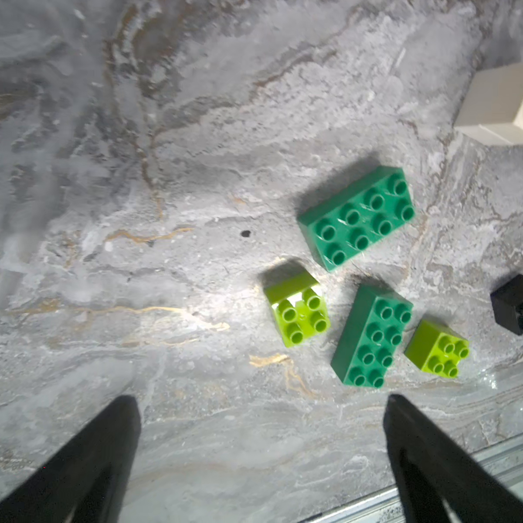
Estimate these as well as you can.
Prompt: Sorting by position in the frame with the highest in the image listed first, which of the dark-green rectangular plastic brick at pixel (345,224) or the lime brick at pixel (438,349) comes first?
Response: the dark-green rectangular plastic brick

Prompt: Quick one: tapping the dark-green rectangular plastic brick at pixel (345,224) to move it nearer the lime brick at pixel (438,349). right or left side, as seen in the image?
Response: left

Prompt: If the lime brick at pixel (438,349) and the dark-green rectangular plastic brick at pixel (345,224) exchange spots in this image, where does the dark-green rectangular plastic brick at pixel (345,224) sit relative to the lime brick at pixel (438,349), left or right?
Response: right

